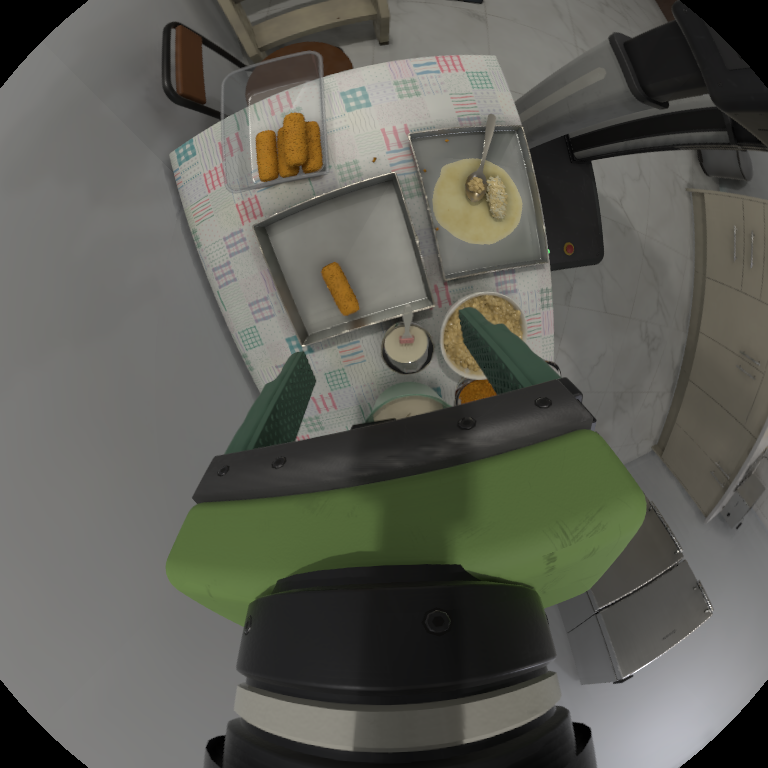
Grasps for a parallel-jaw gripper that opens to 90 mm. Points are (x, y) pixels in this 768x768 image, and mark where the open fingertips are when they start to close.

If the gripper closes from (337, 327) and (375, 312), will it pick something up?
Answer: No

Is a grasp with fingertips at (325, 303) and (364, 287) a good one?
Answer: Yes

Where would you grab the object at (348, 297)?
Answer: [[326, 294], [356, 280]]

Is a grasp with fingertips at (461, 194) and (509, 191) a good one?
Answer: Yes

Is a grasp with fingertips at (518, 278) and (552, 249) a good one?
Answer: No

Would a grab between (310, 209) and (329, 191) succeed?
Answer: No

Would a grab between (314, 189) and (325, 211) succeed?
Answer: Yes

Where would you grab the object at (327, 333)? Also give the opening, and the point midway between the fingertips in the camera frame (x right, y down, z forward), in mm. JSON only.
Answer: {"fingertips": [[263, 270], [287, 260]], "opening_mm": 44, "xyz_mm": [-168, -184, 405]}

